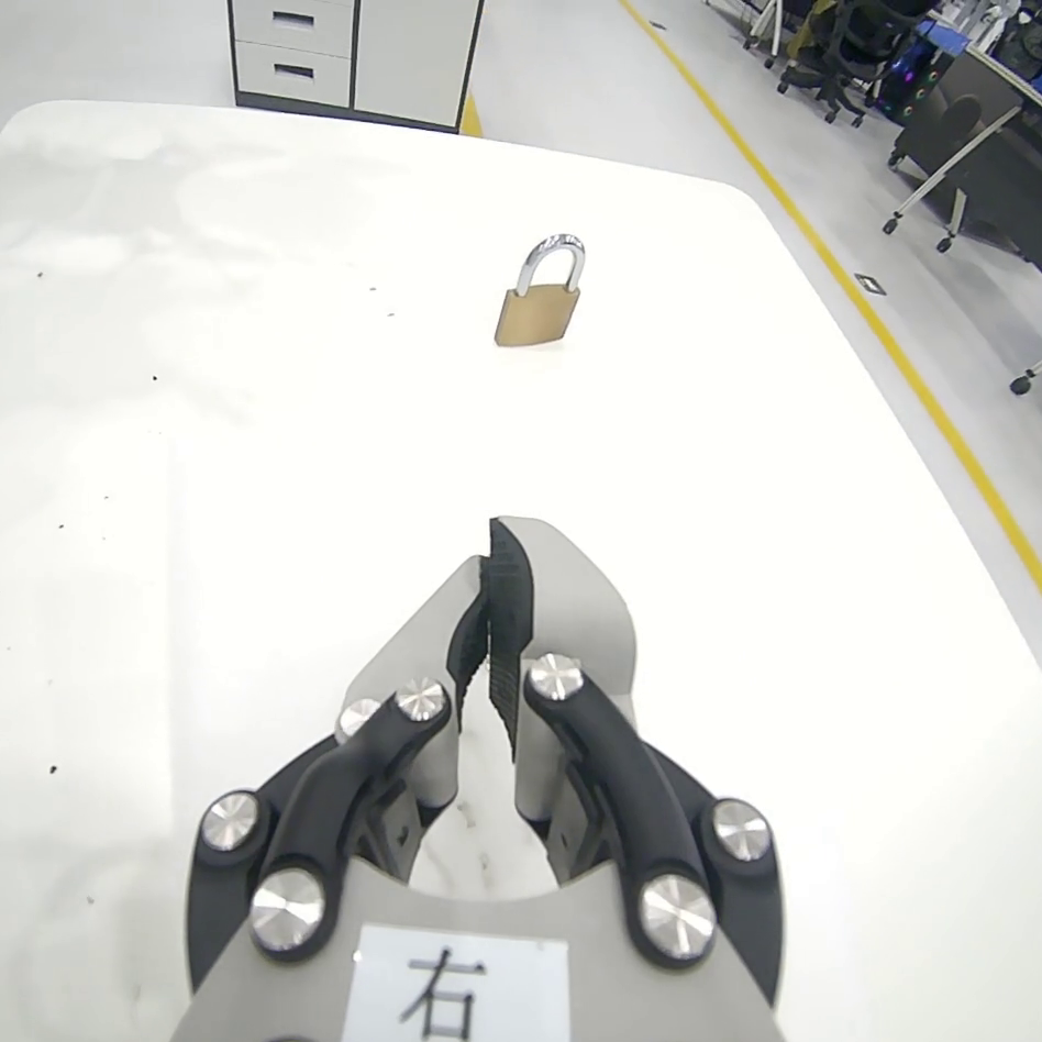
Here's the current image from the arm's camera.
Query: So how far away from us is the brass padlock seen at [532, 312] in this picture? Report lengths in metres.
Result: around 0.297 m
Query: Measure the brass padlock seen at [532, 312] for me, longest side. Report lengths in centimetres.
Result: around 6.0 cm
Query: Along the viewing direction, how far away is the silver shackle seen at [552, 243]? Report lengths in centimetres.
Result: around 26.5 cm
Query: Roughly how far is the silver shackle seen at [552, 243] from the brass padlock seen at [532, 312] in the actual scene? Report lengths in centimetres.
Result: around 3.9 cm
